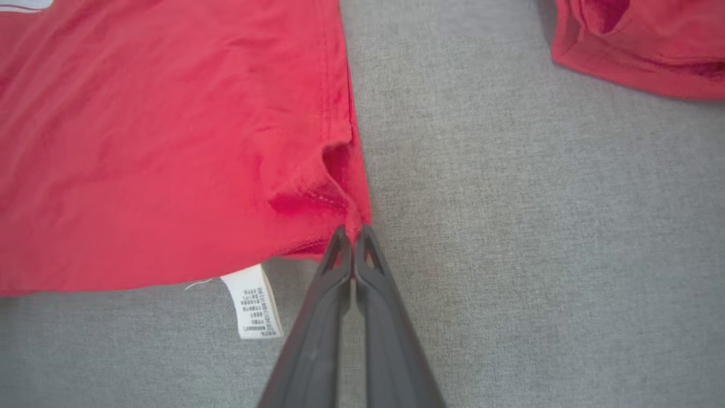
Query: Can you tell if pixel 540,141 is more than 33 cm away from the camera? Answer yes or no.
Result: no
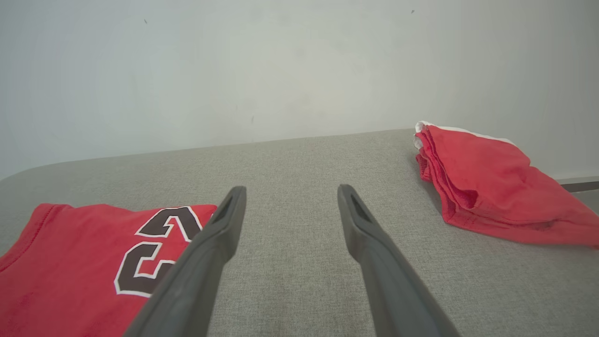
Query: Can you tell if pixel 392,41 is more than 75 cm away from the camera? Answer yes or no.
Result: no
